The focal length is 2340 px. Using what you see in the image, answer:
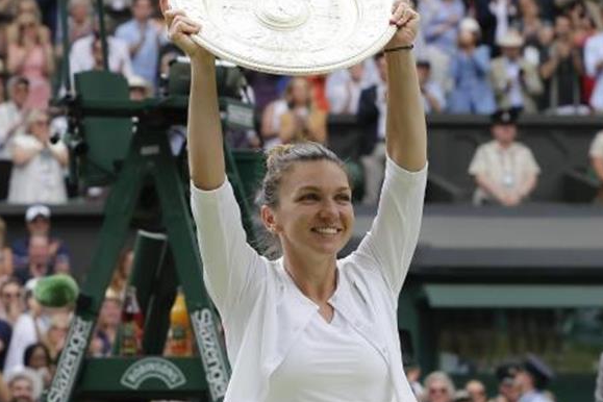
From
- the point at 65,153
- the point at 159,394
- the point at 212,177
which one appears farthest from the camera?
the point at 65,153

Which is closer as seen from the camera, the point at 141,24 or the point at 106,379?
the point at 106,379

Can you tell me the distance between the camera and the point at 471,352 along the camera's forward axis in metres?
17.5

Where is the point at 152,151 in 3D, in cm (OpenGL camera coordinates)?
(-55, 18, -864)

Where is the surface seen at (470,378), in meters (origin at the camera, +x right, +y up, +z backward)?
(1.22, -1.29, -16.95)

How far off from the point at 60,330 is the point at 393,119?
872cm

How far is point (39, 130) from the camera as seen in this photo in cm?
1734

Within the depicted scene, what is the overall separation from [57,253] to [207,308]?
8.27 meters

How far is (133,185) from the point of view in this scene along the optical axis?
28.3ft

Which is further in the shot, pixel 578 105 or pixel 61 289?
pixel 578 105

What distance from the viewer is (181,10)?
541cm

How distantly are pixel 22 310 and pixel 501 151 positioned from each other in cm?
514

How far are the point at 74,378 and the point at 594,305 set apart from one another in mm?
9470

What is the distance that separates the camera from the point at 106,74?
888 centimetres

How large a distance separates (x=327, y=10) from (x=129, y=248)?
1011 cm

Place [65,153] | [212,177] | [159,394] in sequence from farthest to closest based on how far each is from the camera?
[65,153]
[159,394]
[212,177]

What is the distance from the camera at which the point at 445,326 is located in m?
17.4

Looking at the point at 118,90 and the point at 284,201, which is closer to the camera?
the point at 284,201

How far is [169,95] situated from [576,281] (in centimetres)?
957

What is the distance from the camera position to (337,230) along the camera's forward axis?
5320 millimetres

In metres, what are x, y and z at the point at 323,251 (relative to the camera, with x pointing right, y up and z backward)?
(0.05, -0.11, -5.32)

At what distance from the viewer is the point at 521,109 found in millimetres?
18721

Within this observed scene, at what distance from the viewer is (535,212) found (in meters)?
18.0
